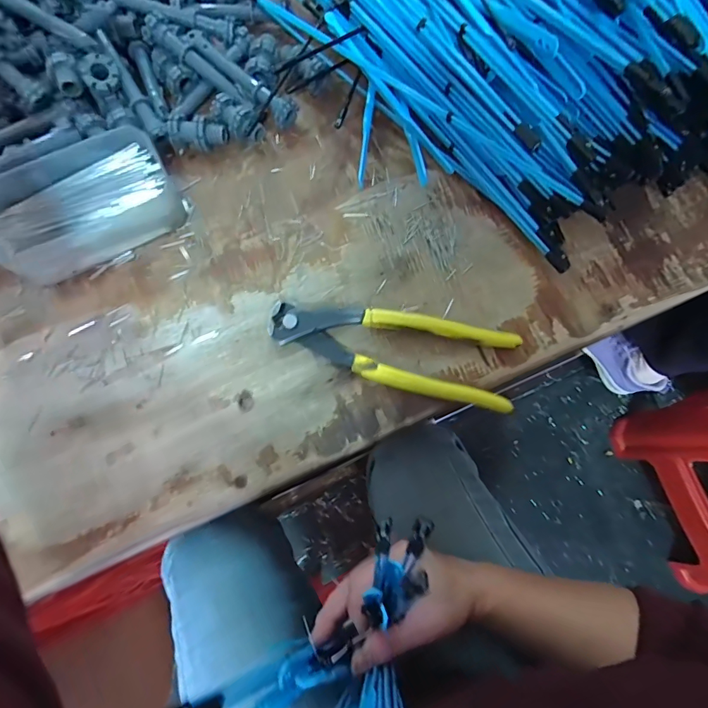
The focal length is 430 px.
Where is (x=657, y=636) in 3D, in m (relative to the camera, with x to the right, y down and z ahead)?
(0.209, 0.194, 0.280)

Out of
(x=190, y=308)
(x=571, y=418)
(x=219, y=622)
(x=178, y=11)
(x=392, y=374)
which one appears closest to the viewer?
(x=392, y=374)

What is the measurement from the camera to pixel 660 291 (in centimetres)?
29.6

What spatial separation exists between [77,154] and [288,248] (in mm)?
153

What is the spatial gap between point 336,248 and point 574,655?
33.6cm

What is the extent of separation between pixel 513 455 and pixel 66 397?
0.955m

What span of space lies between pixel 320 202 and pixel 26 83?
0.214 metres

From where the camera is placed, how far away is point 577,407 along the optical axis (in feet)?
3.418

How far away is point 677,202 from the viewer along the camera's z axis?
317 mm

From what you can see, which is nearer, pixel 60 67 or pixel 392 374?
pixel 392 374

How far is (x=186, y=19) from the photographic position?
0.338 meters

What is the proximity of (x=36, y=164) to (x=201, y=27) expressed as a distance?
0.163 metres

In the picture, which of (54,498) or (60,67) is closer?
(54,498)

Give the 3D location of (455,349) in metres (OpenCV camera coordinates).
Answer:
(0.070, -0.003, 0.290)

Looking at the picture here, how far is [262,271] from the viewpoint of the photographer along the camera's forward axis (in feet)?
1.011

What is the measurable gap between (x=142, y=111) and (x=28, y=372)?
7.89 inches

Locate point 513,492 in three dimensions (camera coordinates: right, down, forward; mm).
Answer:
(382, 330, 996)

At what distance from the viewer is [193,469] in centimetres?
27.3

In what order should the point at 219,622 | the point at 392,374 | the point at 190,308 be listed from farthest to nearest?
the point at 219,622
the point at 190,308
the point at 392,374

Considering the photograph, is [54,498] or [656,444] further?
[656,444]

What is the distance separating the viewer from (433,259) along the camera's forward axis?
310 mm

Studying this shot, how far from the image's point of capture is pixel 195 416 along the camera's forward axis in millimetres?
283

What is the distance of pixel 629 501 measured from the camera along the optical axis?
97.5cm
